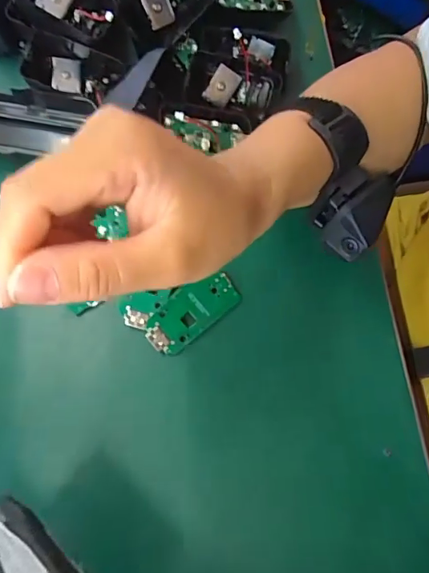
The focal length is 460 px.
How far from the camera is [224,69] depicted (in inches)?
12.49

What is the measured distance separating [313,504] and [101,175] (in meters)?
0.283

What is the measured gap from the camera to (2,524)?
0.206 meters

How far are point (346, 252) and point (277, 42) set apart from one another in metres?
0.168

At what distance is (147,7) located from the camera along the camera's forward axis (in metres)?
0.314

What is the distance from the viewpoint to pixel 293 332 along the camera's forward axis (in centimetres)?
36.9

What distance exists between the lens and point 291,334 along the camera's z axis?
1.211ft

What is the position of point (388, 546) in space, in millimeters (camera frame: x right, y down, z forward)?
(114, 164, 309)

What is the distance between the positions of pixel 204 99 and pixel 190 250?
20.2 cm

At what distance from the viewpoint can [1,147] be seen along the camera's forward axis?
330 mm

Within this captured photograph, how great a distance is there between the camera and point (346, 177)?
0.881ft

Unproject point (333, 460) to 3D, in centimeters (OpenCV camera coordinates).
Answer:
(8.9, 12.3, 34.6)

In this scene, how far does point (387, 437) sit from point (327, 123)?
0.232 meters

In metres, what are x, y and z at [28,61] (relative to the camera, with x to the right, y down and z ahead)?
(-0.132, -0.164, 0.316)

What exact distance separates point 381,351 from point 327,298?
5.8cm

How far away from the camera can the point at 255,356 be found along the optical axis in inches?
14.57

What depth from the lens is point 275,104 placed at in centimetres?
33.7

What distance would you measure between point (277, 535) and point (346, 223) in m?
0.216
